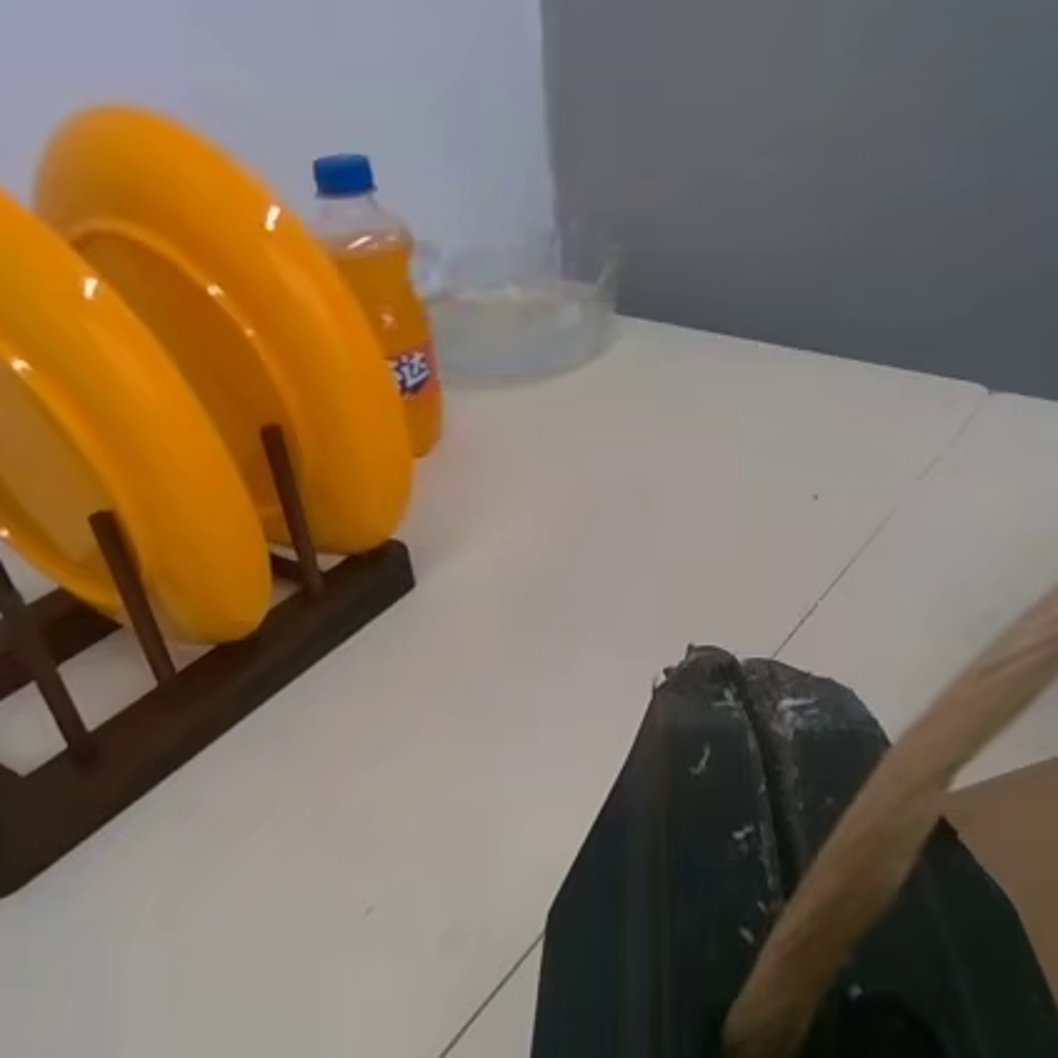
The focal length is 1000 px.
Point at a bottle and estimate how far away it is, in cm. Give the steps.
Pixel: (366, 236)
Endpoints: (329, 156), (442, 407)
Apparent size = √((442 − 329)² + (407 − 156)²) = 275 px
True size ≈ 14.9 cm
Depth = focal length × true size ÷ apparent size = 1000 × 14.9 ÷ 275 = 54.2 cm
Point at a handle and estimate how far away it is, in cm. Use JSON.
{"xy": [761, 1044], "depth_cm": 5.6}
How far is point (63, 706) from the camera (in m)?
0.356
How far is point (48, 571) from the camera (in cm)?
42.8
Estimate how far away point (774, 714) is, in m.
0.075
